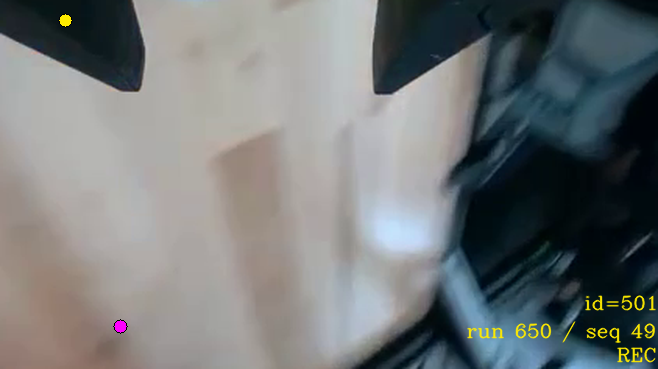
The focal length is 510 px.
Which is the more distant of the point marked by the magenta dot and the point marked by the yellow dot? point marked by the magenta dot
